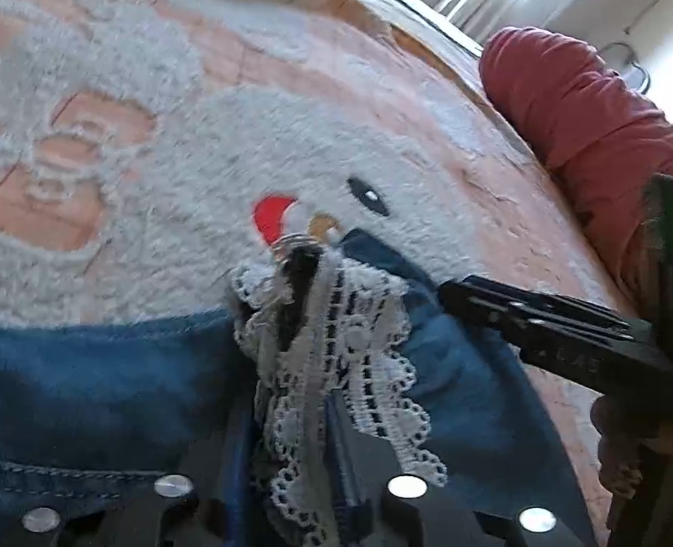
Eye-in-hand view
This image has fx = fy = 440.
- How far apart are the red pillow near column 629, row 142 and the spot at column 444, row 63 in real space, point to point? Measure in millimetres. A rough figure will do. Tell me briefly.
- I'd say 342 mm.
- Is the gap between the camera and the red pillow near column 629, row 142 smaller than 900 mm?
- yes
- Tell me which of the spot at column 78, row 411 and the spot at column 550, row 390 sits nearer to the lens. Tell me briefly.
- I'd say the spot at column 78, row 411.
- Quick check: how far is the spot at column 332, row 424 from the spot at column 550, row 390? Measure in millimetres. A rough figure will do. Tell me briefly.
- Straight line: 240 mm.
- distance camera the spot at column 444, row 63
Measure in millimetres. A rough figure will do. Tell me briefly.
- About 642 mm.
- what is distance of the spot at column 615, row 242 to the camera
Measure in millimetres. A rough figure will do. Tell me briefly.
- Close to 623 mm.
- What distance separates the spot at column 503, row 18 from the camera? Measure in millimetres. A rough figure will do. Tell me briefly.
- It's about 2457 mm away.
